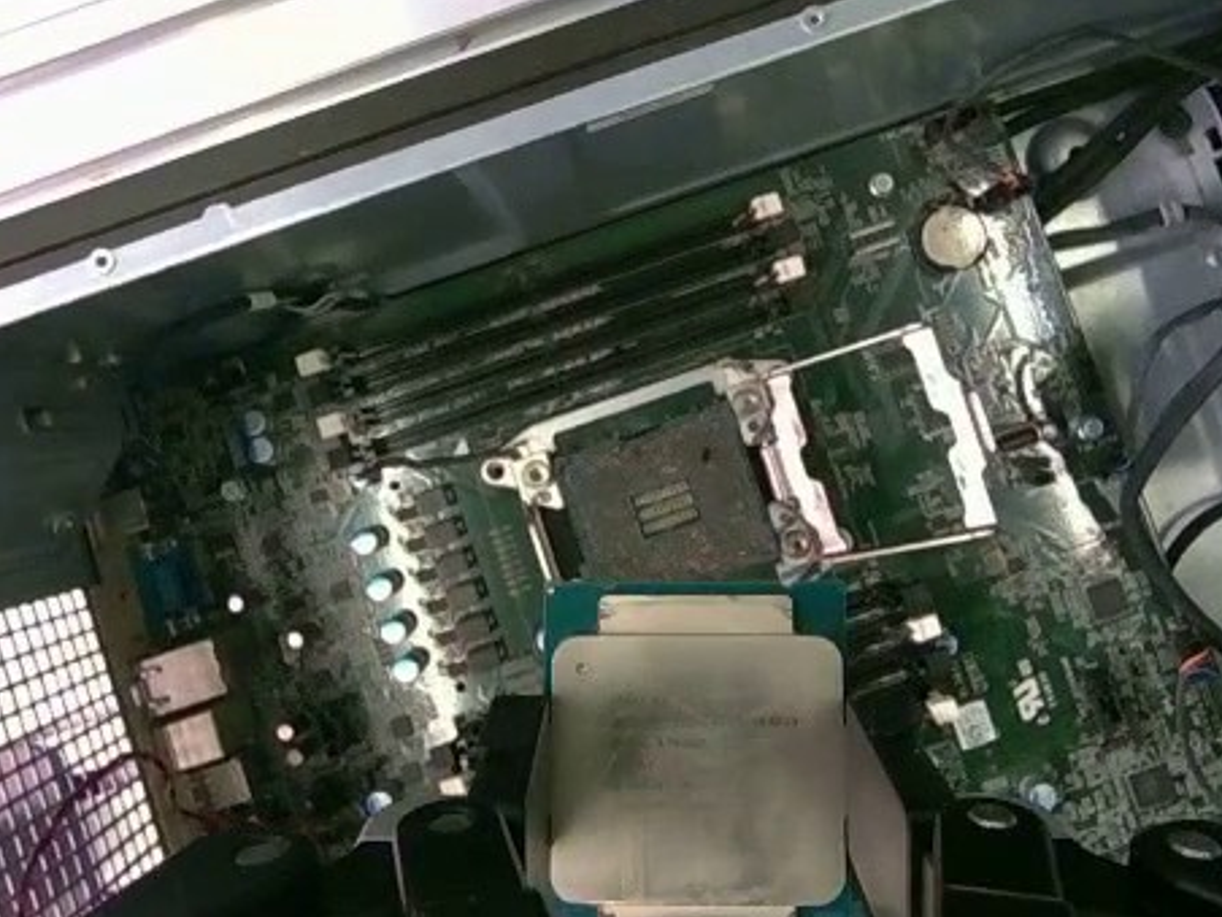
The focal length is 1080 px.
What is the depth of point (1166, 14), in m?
0.321
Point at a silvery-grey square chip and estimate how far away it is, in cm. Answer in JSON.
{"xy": [698, 747], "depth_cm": 15.5}
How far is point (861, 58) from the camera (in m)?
0.236
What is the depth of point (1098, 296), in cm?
35.3
